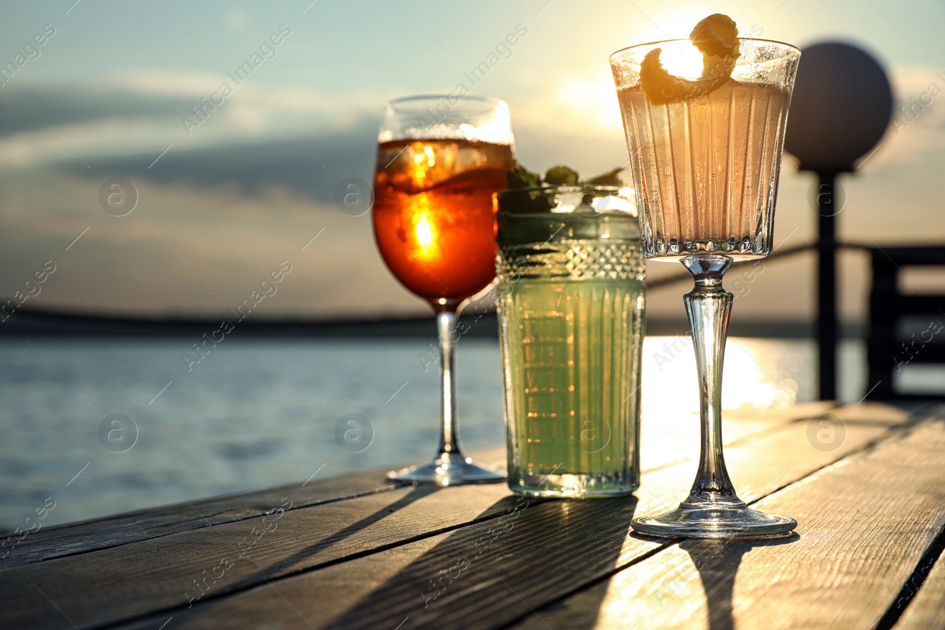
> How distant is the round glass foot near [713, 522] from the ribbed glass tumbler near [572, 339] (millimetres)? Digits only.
142
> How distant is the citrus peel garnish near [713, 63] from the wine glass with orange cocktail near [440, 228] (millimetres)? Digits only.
238
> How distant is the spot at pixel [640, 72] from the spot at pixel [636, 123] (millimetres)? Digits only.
25
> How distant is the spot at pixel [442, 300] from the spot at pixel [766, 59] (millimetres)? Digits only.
281
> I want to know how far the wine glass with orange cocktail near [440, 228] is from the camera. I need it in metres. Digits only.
0.78
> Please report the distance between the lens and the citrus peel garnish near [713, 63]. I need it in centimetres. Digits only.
58
